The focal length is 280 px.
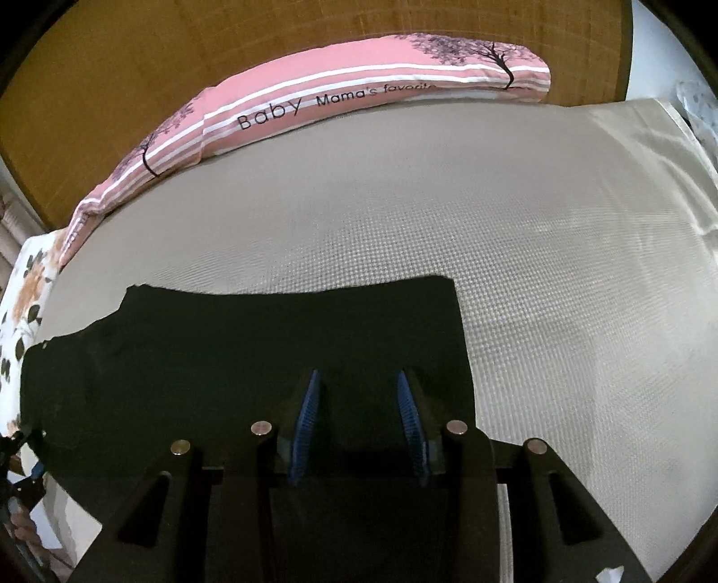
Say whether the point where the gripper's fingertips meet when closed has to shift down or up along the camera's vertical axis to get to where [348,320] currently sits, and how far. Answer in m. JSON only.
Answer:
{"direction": "up", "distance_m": 0.028}

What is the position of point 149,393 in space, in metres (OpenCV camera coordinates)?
(-0.151, 0.065, 0.153)

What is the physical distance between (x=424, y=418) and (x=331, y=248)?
144 mm

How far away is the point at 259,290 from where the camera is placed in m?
0.19

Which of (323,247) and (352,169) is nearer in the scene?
(323,247)

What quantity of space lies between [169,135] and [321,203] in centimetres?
32.5

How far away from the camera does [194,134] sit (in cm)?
29.8

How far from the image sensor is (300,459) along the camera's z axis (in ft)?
0.24

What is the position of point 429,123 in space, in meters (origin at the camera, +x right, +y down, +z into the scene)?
(0.086, -0.215, 0.271)

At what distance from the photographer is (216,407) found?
0.466 ft

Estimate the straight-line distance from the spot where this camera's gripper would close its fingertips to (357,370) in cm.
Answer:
0.9

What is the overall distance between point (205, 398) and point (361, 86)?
0.38 m

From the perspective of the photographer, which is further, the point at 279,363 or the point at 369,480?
the point at 279,363

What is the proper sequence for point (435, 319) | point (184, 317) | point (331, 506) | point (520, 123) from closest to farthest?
point (331, 506)
point (435, 319)
point (184, 317)
point (520, 123)

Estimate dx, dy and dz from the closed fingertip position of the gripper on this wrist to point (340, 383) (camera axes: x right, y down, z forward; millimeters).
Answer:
(-9, 3, 8)

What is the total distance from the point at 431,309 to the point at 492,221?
94mm

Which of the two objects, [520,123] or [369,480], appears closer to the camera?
[369,480]

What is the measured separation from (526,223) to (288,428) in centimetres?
20.6

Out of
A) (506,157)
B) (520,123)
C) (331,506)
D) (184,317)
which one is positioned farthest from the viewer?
(520,123)

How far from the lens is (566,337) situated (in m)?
0.13

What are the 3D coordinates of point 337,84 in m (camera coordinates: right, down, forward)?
(-0.025, -0.284, 0.273)

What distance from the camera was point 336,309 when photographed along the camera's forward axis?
0.16m

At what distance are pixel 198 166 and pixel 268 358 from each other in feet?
1.22

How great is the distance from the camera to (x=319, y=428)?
127 mm

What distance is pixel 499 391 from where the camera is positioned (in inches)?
4.97

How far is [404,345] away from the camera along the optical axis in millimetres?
137

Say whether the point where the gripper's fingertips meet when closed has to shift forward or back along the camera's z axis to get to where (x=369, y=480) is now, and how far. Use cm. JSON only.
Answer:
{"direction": "back", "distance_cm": 2.0}
